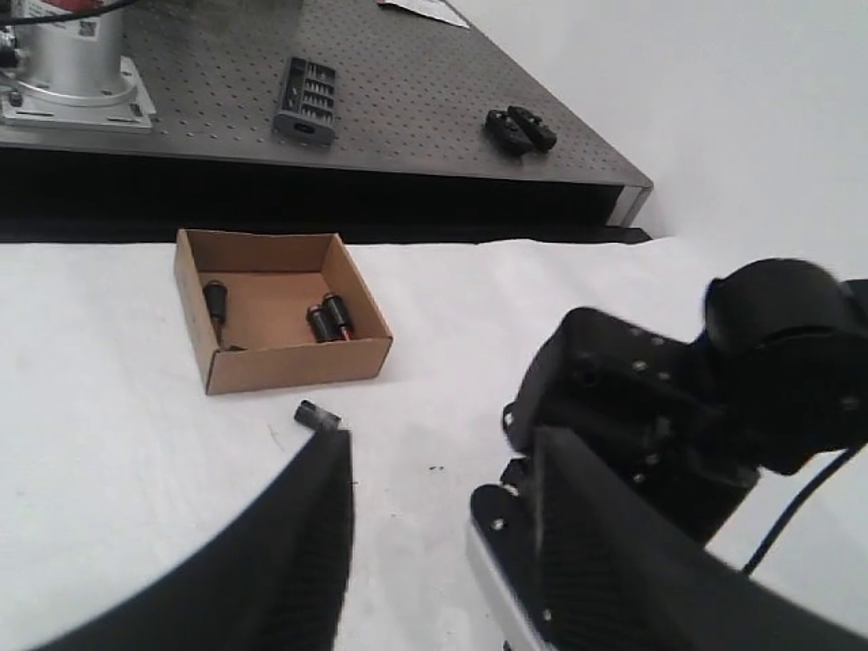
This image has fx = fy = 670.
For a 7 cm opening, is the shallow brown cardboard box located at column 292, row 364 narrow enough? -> No
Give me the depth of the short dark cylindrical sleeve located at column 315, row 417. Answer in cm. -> 52.6 cm
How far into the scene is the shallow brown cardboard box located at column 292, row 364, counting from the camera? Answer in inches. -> 20.9 in
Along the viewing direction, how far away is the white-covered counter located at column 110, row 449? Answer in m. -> 0.461 m
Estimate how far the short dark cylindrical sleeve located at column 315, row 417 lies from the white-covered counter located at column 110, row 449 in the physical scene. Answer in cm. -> 14.3 cm
